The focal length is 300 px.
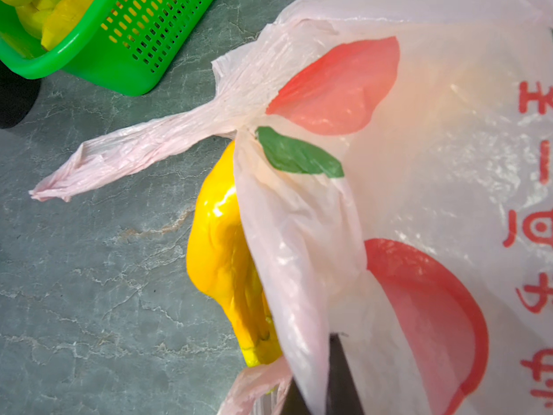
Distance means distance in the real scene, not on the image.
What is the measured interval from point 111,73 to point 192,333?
23.8 centimetres

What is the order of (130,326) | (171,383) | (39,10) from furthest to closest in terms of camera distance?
1. (39,10)
2. (130,326)
3. (171,383)

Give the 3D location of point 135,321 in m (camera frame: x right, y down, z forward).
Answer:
(-0.116, 0.089, 0.281)

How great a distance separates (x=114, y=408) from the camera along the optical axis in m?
0.269

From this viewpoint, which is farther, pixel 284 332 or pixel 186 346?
pixel 186 346

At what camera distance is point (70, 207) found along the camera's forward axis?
0.363 m

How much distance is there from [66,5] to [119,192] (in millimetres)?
171

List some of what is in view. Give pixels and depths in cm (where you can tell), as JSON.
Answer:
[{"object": "banana", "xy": [217, 249]}, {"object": "counter", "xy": [75, 317], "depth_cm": 31.6}]

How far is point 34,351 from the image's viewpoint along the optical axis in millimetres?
330

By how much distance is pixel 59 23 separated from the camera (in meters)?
0.299

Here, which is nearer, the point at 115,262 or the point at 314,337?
the point at 314,337

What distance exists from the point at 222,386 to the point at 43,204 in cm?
30.4

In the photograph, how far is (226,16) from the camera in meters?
0.327

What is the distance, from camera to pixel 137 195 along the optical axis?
1.047 feet

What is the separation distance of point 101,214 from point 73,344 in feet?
0.370

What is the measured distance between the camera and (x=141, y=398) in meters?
0.259

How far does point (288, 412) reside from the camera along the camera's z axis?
0.242 feet

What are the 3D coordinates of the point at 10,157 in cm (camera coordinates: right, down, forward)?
(-34.9, -6.5, 44.9)
